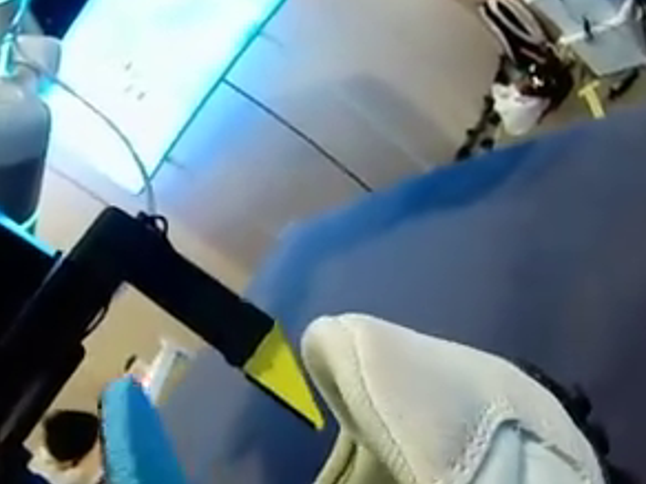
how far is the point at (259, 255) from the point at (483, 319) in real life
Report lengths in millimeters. 1896 mm
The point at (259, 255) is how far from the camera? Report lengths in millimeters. 2118 mm
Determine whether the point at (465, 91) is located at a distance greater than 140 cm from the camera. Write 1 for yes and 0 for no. 1
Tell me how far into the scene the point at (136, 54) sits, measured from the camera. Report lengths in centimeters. 166.2 cm
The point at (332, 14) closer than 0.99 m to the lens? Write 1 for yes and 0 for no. 0
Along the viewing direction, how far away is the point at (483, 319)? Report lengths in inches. 10.3 in
